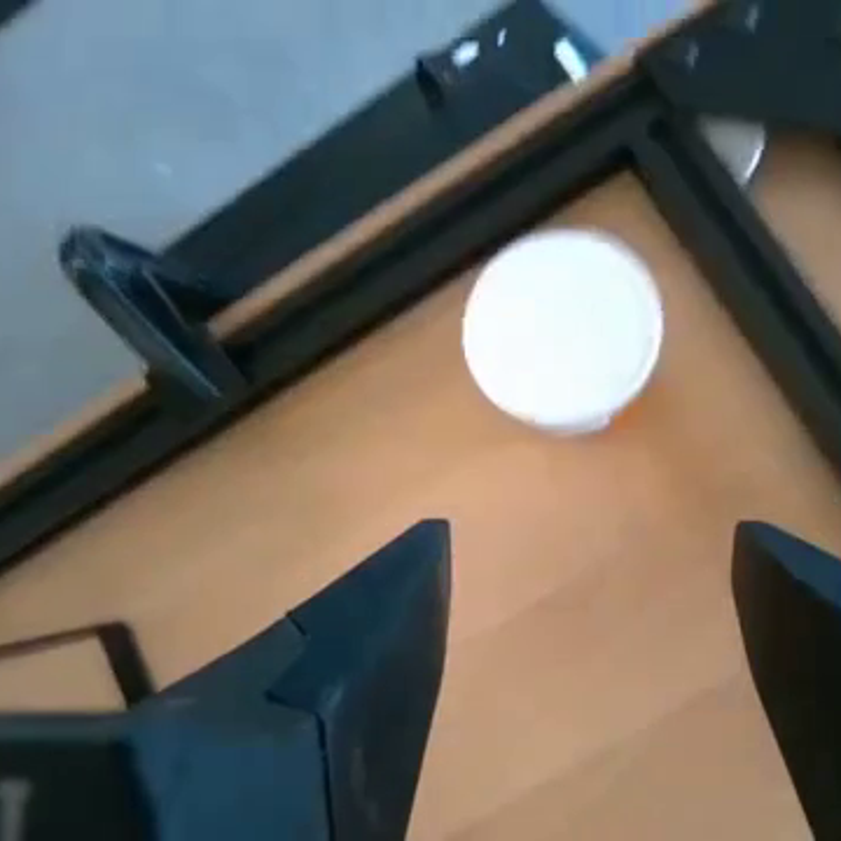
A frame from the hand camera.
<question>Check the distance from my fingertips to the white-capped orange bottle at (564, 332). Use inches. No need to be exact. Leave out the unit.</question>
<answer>3</answer>
